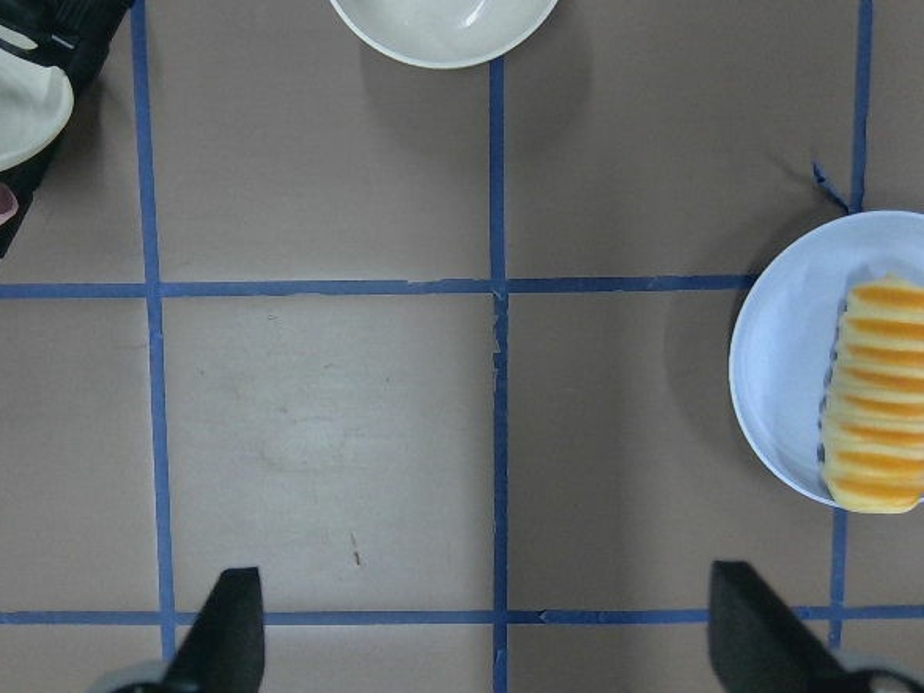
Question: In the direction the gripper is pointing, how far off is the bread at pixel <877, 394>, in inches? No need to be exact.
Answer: The bread at pixel <877, 394>: 12 inches.

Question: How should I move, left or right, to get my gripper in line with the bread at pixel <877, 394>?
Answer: Right, no doubt.

